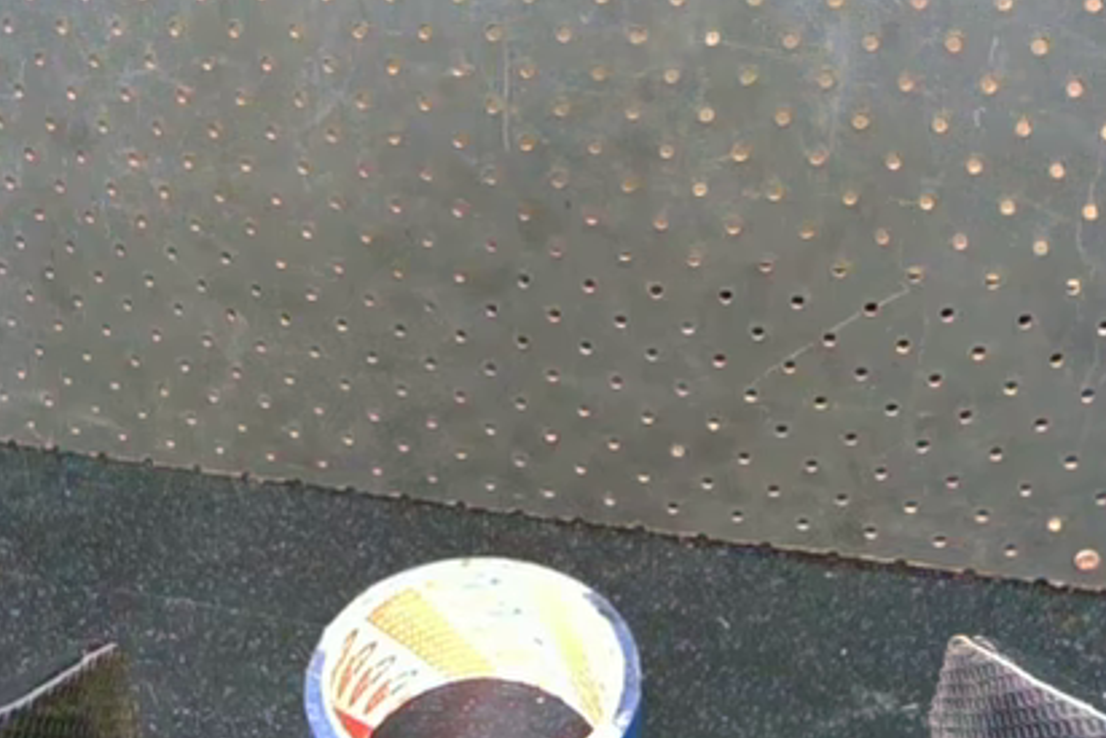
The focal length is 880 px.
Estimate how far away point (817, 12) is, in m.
0.290
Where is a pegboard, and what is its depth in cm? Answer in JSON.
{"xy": [852, 250], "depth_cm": 31.3}
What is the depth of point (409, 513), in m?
0.385
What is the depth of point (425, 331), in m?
0.362
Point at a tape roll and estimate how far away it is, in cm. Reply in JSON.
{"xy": [476, 658], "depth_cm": 29.1}
